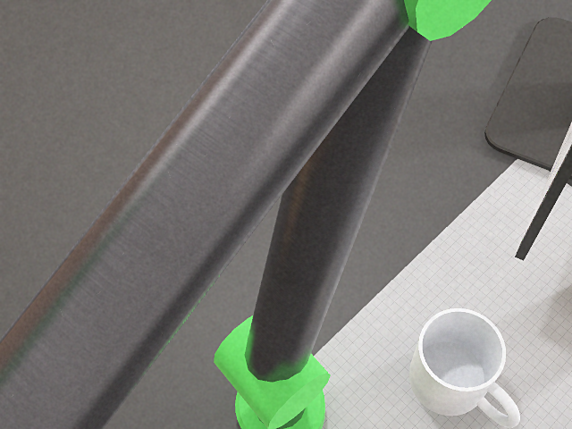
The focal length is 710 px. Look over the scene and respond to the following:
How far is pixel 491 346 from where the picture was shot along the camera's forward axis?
2.123 ft

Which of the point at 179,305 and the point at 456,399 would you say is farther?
the point at 456,399

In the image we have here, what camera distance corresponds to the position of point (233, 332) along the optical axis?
0.55 metres

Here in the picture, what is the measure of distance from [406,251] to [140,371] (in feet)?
1.78

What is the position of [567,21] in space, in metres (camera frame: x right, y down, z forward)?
(0.352, -0.242, 0.893)

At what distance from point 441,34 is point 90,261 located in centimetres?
15.9

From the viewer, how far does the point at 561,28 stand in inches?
34.94

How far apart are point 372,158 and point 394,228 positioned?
17.13 inches

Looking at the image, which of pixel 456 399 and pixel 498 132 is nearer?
pixel 456 399

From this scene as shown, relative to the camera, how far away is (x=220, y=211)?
0.24m

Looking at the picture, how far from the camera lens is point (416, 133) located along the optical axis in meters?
0.83

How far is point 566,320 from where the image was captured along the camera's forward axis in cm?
71.4

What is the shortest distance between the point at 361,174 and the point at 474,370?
403 mm

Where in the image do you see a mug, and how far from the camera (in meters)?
[461,363], 0.694 meters

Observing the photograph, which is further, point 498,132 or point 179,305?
point 498,132

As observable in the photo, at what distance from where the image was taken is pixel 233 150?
242mm

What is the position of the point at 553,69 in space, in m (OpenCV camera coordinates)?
(0.322, -0.174, 0.857)

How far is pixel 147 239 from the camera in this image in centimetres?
23.8
